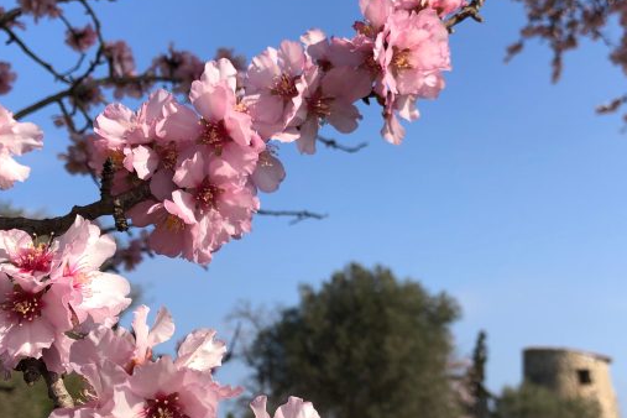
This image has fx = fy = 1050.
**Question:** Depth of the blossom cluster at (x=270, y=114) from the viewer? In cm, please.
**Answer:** 38.9 cm.

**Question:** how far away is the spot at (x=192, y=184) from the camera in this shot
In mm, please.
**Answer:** 374 mm.

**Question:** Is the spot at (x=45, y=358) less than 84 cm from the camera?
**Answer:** Yep.

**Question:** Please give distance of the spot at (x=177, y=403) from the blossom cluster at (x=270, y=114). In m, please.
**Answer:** 0.118 m.

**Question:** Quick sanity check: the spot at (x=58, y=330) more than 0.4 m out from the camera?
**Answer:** Nope.

